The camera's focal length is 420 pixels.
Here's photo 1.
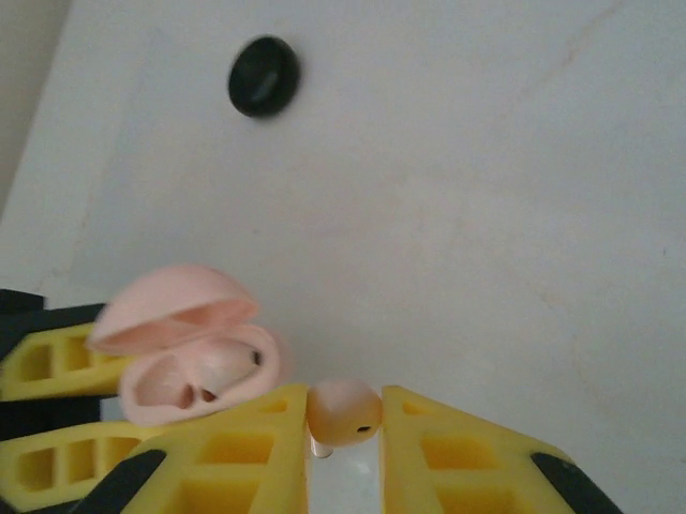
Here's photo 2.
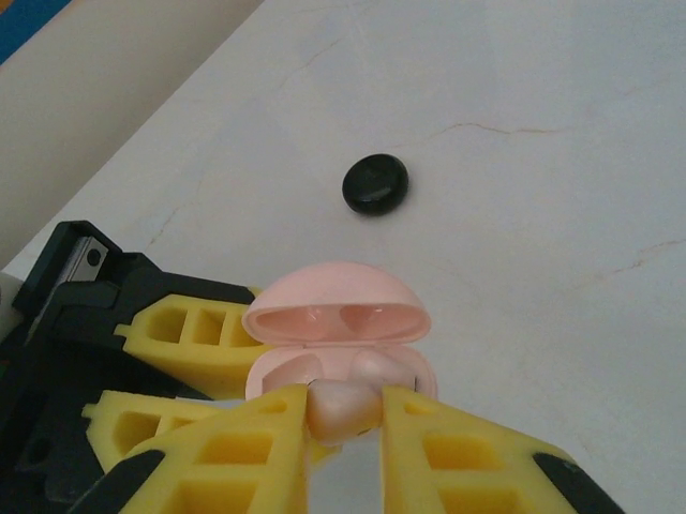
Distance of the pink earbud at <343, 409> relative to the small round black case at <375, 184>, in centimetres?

approximately 23 cm

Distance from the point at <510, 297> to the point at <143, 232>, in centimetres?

approximately 34 cm

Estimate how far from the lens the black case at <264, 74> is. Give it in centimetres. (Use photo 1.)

approximately 24 cm

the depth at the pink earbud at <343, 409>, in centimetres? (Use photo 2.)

approximately 8 cm

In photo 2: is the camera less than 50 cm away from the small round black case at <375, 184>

yes

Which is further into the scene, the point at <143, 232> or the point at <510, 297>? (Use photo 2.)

the point at <143, 232>

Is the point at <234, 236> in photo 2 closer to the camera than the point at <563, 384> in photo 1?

no

